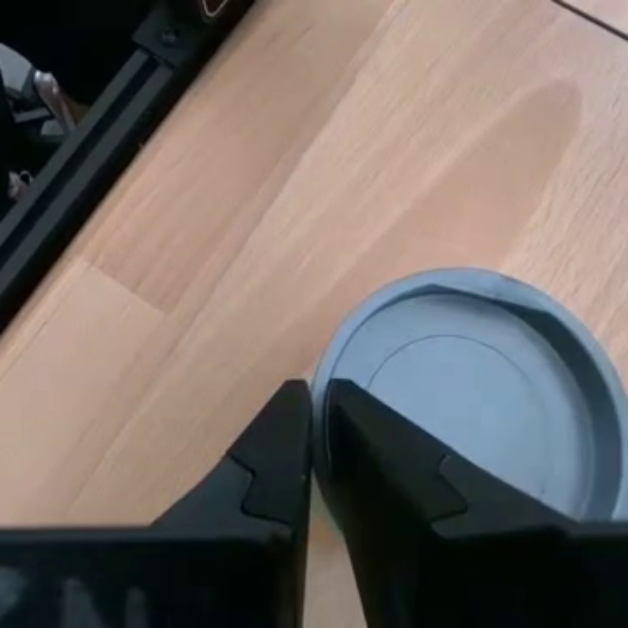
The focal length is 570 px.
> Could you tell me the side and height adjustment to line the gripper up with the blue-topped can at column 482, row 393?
Right 3.0 centimeters, up 0.3 centimeters.
